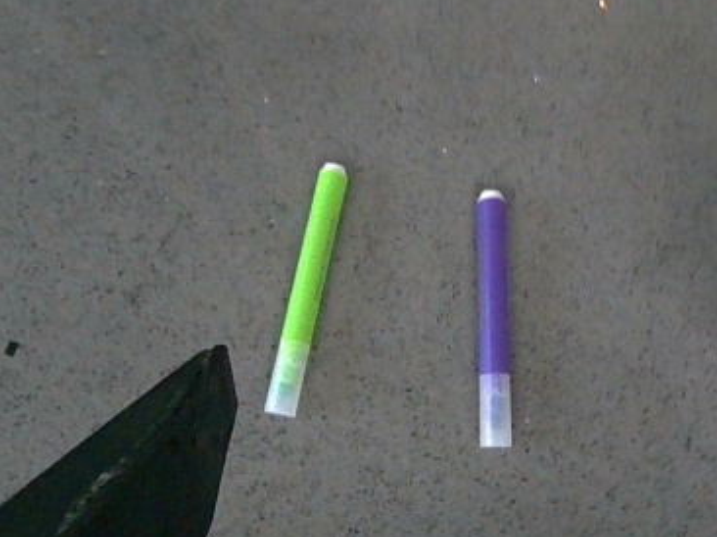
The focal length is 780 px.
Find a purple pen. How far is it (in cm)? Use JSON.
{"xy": [492, 208], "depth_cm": 41.2}
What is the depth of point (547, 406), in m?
0.39
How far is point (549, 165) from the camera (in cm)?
43.5
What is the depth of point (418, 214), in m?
0.42
